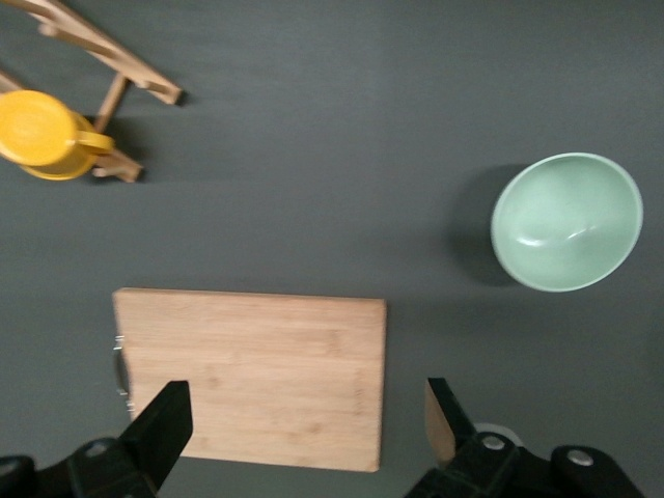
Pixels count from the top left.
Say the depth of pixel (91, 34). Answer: 38.9cm
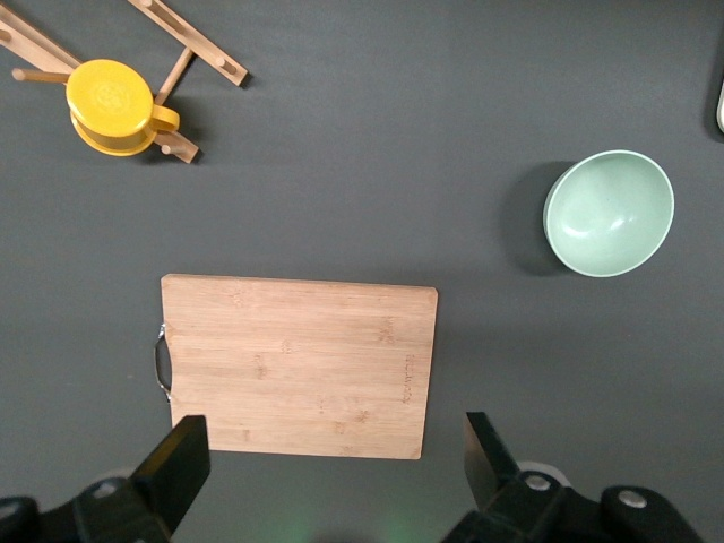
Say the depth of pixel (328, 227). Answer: 51.5cm
